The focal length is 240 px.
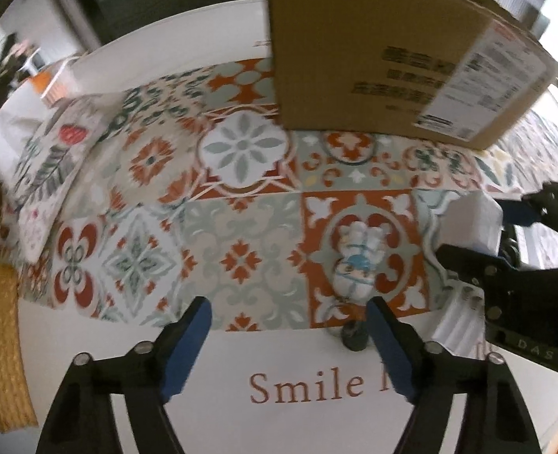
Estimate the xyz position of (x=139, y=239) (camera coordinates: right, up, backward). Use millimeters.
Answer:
(-120, -9, -182)

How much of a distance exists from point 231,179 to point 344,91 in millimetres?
112

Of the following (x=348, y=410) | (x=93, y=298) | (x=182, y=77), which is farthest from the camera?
(x=182, y=77)

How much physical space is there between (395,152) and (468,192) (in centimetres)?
8.4

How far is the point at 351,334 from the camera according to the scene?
0.469ft

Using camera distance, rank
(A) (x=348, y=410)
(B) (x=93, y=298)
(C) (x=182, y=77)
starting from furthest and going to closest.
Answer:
(C) (x=182, y=77), (B) (x=93, y=298), (A) (x=348, y=410)

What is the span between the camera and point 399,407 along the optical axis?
0.420 feet

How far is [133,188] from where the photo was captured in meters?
0.198

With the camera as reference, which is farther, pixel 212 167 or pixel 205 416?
pixel 212 167

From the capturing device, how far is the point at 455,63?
101 millimetres

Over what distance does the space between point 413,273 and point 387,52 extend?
0.157m

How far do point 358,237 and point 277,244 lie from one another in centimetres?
5.7

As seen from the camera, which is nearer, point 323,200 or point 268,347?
point 268,347

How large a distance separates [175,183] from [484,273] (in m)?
0.231

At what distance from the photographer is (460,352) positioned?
13.0 cm

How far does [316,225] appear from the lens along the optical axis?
0.575ft

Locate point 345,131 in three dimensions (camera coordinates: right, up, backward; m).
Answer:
(0.059, 0.086, -0.200)

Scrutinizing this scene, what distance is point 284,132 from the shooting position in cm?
20.3

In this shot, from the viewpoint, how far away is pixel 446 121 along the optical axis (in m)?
0.159

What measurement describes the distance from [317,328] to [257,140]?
6.28 inches

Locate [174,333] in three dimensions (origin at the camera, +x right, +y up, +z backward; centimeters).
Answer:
(-3.9, -3.9, -7.7)

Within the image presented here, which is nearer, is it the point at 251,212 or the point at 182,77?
the point at 251,212

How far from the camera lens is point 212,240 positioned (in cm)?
17.7
